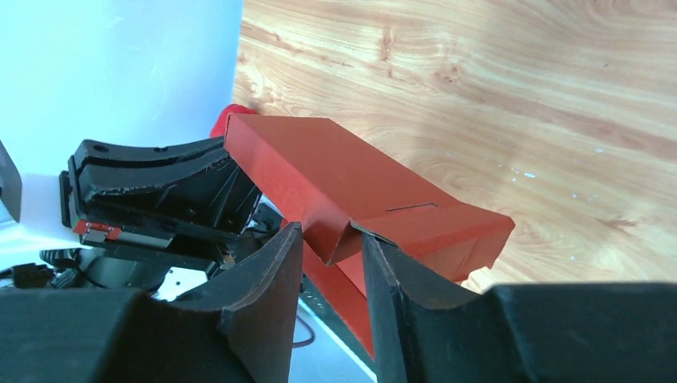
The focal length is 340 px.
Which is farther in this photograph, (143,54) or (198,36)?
(198,36)

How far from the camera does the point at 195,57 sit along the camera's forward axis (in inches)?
24.24

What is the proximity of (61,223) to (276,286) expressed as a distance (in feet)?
0.48

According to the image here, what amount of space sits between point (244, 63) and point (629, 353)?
0.64 metres

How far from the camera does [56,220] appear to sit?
168mm

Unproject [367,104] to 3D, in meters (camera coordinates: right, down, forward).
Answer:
(0.040, -0.106, 0.424)

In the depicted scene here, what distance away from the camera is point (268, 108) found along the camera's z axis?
0.57 m

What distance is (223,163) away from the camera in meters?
0.21

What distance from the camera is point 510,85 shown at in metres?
0.31

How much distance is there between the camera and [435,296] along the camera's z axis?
7.0cm

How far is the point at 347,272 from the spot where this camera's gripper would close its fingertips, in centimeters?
12.6

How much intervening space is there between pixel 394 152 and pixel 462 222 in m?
0.25

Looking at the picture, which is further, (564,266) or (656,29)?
(564,266)

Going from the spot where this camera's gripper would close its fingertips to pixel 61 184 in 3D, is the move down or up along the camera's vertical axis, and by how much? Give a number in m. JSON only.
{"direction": "up", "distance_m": 0.021}

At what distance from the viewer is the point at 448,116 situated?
0.35 m

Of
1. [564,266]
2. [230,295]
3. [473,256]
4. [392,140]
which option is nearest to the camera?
[230,295]

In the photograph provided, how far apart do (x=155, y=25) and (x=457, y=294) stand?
25.33 inches

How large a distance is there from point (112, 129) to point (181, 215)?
48.8cm

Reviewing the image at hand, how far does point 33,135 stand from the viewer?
514 millimetres

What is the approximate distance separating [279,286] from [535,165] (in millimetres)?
292

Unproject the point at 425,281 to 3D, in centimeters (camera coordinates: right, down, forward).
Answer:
(2.2, 2.2, 8.2)

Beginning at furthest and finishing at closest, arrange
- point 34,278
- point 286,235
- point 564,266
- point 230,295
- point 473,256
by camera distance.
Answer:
point 564,266, point 34,278, point 473,256, point 286,235, point 230,295

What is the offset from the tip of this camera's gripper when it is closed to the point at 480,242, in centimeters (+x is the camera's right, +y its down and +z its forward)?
(7.6, 0.8, 1.5)

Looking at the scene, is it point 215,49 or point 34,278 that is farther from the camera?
point 215,49

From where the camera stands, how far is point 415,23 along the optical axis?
1.195 ft

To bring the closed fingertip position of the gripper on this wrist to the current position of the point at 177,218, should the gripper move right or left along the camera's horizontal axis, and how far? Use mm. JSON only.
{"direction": "left", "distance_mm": 87}

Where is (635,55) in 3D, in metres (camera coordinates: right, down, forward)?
(0.219, -0.098, 0.247)
